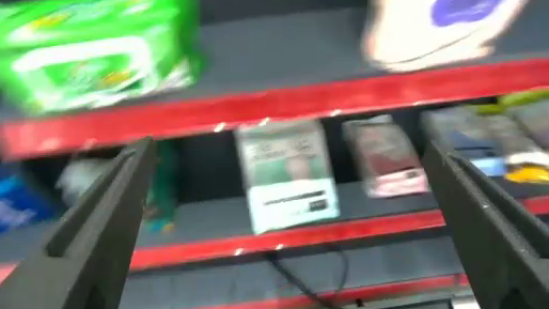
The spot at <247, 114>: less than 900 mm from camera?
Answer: yes
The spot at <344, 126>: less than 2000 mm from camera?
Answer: yes
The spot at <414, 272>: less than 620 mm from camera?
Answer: no
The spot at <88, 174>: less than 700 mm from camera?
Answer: yes
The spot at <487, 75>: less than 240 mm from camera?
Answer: no
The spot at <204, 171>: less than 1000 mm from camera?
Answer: yes
